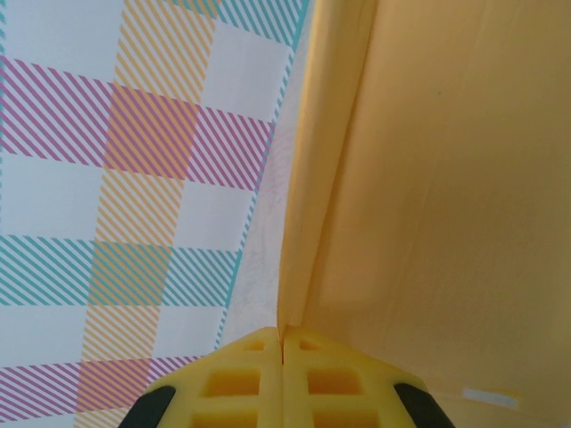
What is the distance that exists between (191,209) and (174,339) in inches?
7.70

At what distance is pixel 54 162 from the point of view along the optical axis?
0.35 metres

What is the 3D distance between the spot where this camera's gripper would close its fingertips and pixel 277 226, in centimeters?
26.3

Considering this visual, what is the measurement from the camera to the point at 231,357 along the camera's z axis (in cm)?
7.4

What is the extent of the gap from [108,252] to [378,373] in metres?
0.41

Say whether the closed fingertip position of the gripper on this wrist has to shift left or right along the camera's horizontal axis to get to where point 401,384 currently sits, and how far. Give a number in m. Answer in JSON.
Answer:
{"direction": "right", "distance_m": 0.021}

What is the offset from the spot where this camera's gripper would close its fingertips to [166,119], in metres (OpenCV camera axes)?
(-0.124, -0.138, 0.285)

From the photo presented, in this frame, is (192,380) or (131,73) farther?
(131,73)

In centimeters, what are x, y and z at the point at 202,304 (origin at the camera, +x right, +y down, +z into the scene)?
(-10.9, 12.4, 48.5)

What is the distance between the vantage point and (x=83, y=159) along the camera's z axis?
36.3 centimetres

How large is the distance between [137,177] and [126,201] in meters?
0.03

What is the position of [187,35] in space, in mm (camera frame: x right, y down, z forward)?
(-94, -184, 355)

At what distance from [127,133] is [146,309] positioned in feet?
0.75

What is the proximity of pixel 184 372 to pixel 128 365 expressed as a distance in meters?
0.49

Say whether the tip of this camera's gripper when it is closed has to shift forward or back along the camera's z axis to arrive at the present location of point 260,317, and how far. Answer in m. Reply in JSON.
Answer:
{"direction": "forward", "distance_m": 0.276}

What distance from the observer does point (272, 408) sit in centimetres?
5.6

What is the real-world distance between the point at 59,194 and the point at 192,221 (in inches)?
5.68

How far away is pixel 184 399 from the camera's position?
59 millimetres

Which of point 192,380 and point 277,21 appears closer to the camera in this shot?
point 192,380

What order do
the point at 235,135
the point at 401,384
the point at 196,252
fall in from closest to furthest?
the point at 401,384 → the point at 235,135 → the point at 196,252

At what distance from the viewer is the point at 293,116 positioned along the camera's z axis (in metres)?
0.35

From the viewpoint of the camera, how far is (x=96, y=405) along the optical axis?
1.588 feet

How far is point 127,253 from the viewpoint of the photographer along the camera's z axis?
1.372ft

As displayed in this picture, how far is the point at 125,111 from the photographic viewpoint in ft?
1.18

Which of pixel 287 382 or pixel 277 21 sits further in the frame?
pixel 277 21

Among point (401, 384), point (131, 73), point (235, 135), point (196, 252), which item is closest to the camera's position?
point (401, 384)

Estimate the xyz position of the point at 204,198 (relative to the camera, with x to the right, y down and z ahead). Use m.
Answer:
(-0.092, -0.020, 0.428)
